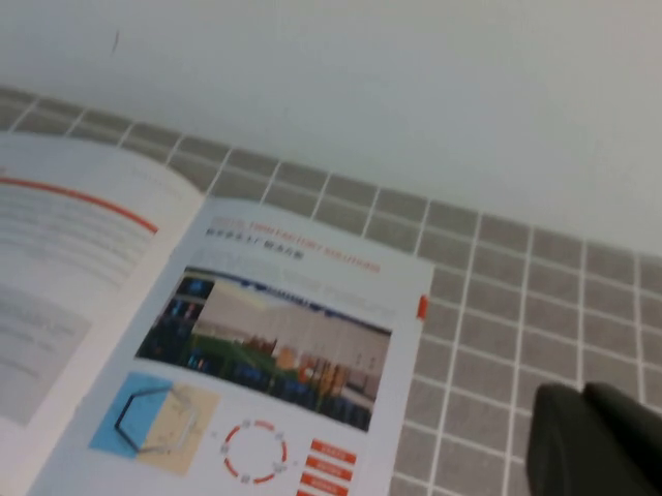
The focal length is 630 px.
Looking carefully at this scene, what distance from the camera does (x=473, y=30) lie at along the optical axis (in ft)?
1.511

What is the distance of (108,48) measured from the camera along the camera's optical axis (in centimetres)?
56.4

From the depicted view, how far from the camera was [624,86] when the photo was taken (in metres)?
0.466

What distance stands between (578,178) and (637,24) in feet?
0.484

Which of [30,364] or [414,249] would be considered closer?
[30,364]

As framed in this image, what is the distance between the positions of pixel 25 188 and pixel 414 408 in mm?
377

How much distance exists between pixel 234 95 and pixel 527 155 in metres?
0.264

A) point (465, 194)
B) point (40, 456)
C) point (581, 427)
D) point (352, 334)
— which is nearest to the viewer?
point (581, 427)

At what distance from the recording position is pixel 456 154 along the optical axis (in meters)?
0.558

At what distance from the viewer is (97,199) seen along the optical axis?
1.804ft

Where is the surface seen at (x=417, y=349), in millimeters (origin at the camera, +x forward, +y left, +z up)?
(493, -69, -70)

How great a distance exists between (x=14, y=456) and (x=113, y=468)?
0.062m

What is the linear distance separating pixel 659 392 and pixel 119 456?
0.406 meters

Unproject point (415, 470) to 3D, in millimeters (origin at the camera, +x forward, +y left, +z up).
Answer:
(429, -59, -143)

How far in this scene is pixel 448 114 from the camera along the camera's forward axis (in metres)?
0.525

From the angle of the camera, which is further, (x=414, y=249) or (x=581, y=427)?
(x=414, y=249)

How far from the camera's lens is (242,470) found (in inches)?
16.13

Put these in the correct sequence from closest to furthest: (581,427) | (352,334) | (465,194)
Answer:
(581,427)
(352,334)
(465,194)

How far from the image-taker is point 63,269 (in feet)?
1.629

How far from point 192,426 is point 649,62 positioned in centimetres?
40.7

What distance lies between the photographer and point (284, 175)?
23.78 inches

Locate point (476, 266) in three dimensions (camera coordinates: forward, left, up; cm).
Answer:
(56.1, -13.2, -0.4)
